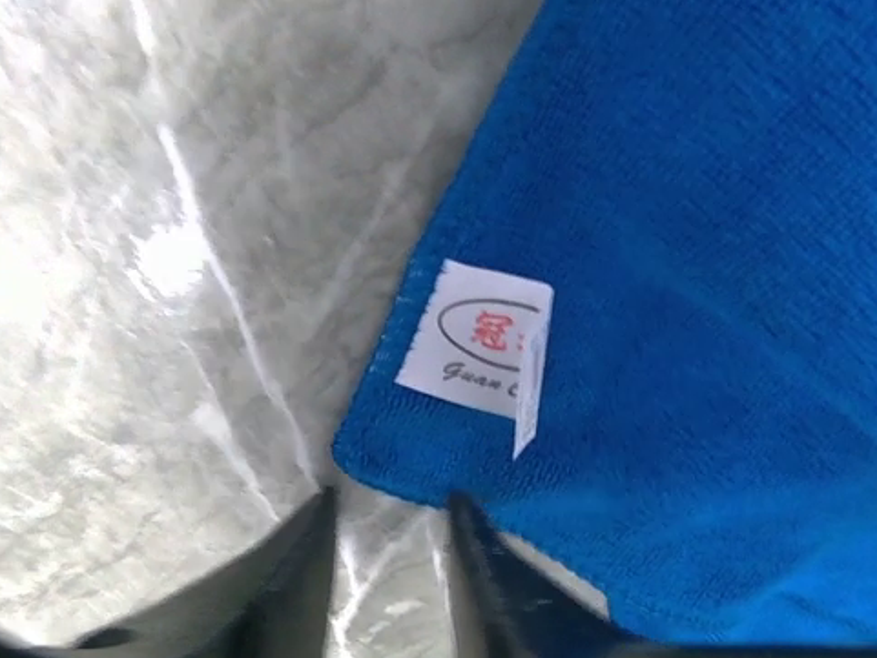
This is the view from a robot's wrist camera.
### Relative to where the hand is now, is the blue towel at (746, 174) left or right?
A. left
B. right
B

